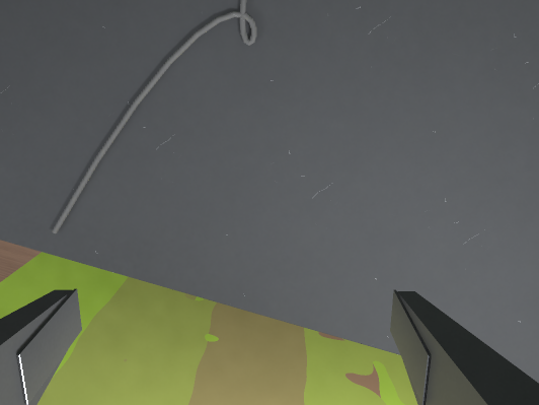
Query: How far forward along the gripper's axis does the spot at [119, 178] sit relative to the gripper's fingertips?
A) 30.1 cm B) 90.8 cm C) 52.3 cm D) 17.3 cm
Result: A
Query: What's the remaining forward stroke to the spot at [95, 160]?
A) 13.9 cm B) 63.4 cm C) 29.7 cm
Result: C
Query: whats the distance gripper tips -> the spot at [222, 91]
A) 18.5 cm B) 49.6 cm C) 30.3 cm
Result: C
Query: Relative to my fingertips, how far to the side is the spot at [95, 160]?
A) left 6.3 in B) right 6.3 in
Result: A
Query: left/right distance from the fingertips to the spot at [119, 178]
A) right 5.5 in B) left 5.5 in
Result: B
